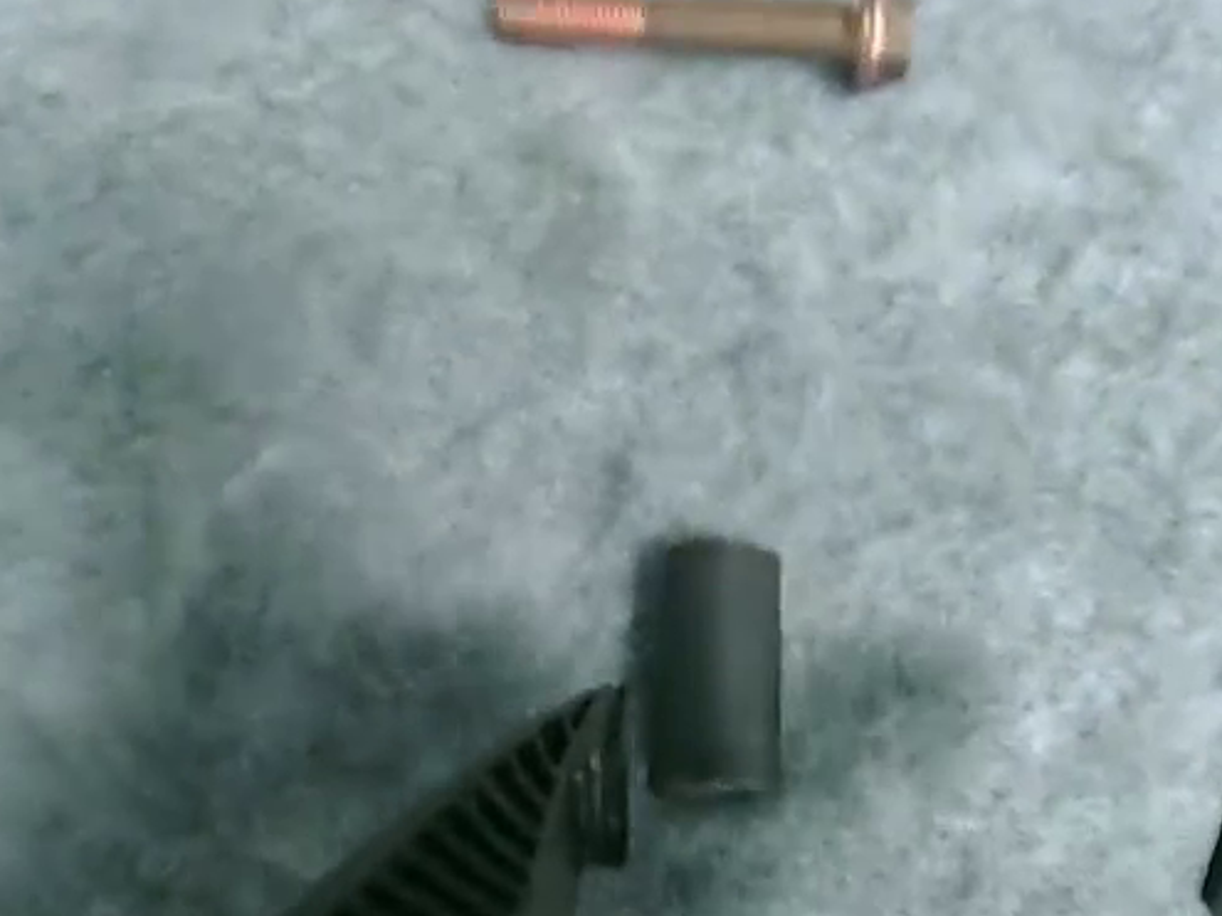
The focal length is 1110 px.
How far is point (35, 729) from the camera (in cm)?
15.5
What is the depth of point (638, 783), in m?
0.155
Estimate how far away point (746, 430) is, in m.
0.174
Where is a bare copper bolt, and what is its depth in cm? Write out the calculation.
Location: (867, 35)
Edge pixels: (525, 42), (912, 32)
Span in pixels = √((912 - 525)² + (42 - 32)²) = 387 px
True span ≈ 6.9 cm
Depth = focal length × true span / span in pixels = 1110 × 6.9 / 387 = 19.8 cm
